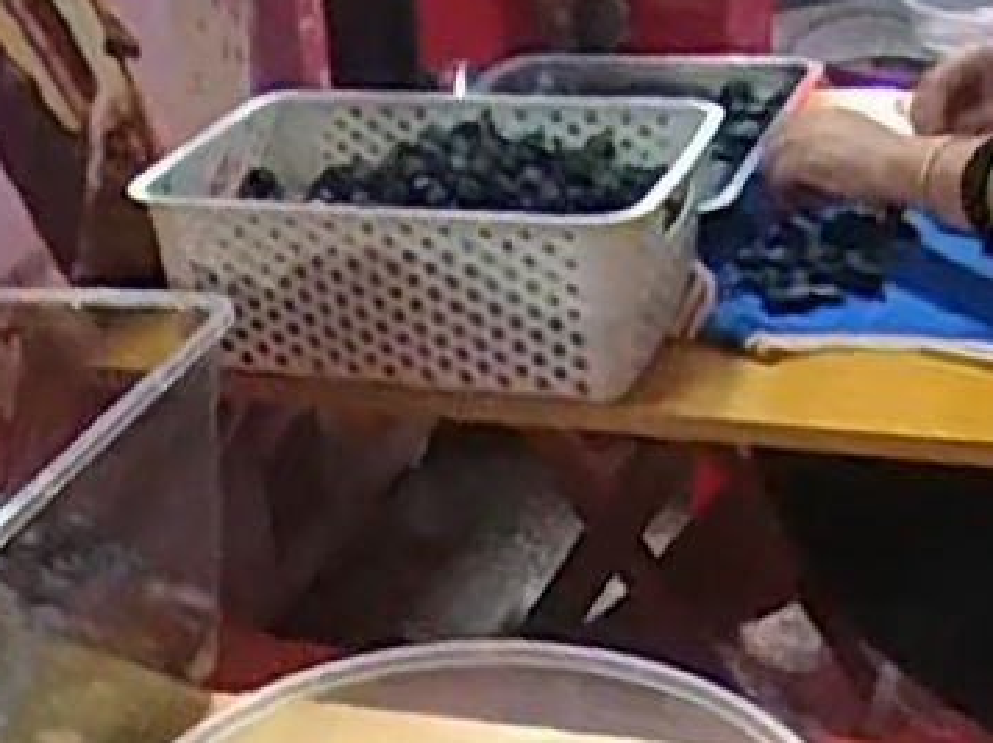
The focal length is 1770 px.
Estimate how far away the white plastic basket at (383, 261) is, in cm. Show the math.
Edge pixels: (127, 194), (697, 209)
True size: about 34.6 cm
Apparent size = sqrt((697 - 127)^2 + (209 - 194)^2) = 570 px
Distance = focal length * true size / apparent size = 1770 * 34.6 / 570 = 107.4 cm
